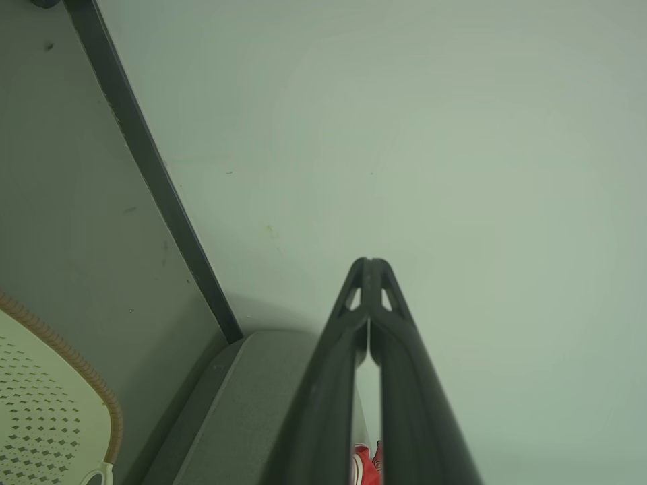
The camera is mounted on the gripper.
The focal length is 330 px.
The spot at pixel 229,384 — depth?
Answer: roughly 66.1 centimeters
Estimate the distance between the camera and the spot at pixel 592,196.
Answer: roughly 47.0 centimeters
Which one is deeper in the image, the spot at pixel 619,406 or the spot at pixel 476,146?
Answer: the spot at pixel 619,406
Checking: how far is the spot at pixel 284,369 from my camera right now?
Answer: roughly 67.4 centimeters
